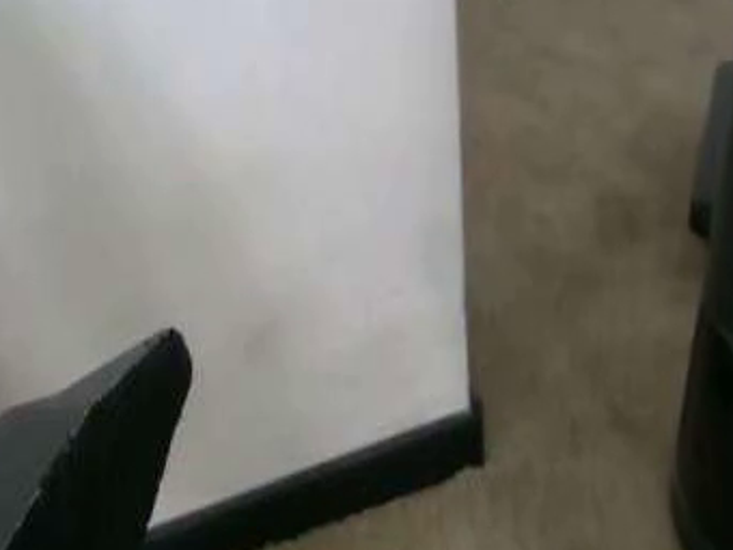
Query: Looking at this photo, what's the depth of the spot at pixel column 48, row 279? Give it in metres.
Result: ~0.49 m.
Query: Looking at this photo, what's the depth of the spot at pixel column 240, row 320? Give it in metres.
Result: ~0.54 m.
Query: Looking at this photo, what's the depth of the spot at pixel column 141, row 108? Give it in metres.
Result: ~0.47 m.
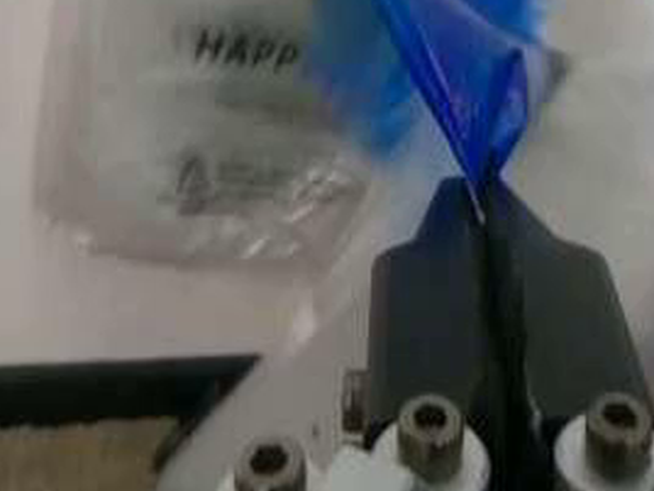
Query: Looking at this photo, what's the depth of the spot at pixel column 269, row 228? Give it in metres.
Result: ~0.49 m.
Query: Looking at this photo, what's the depth of the spot at pixel column 220, row 238? Give it in metres.
Result: ~0.48 m.
Query: Looking at this photo, what's the depth of the spot at pixel column 89, row 167? Give it in metres.
Result: ~0.44 m.
